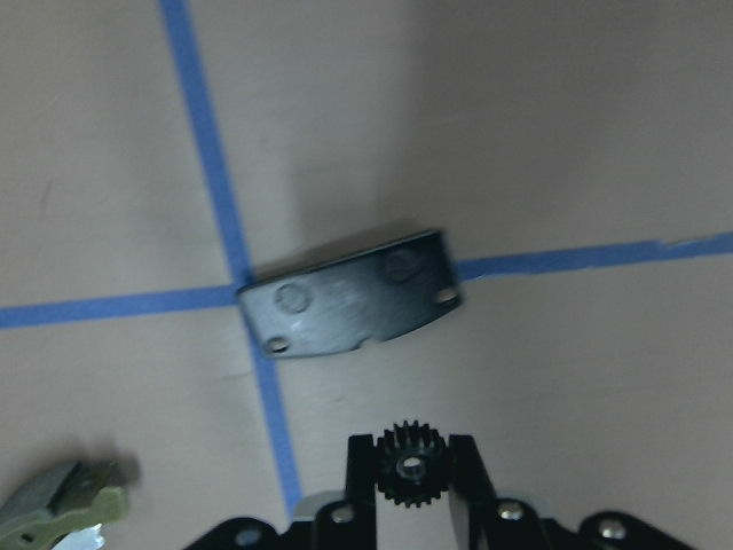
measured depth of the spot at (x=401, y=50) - 7.5 in
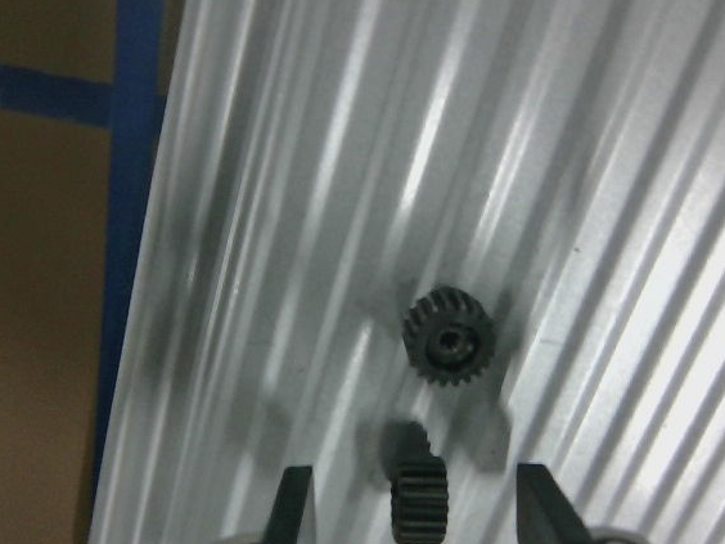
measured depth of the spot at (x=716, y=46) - 5.1 in
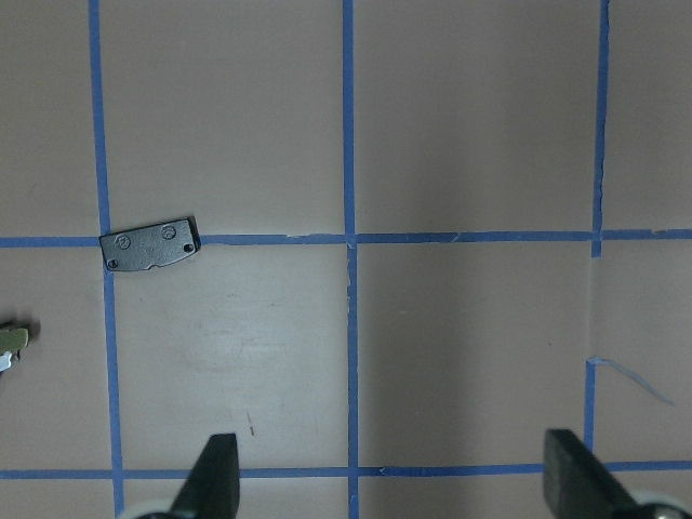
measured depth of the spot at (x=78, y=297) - 19.5 in
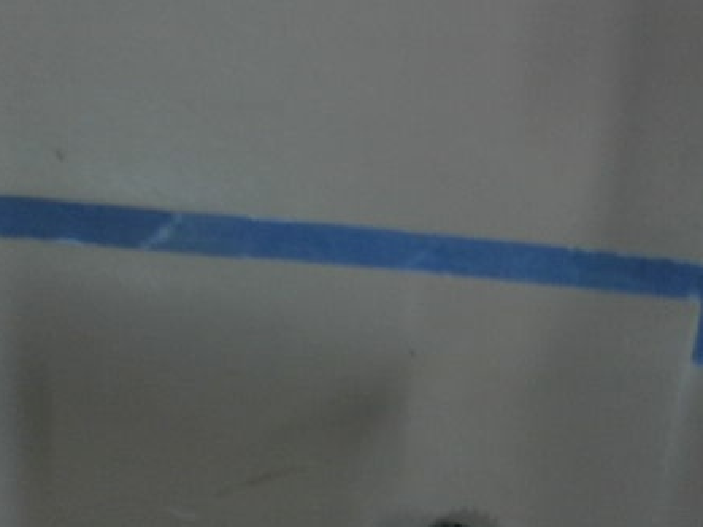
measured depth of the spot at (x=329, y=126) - 6.9 in
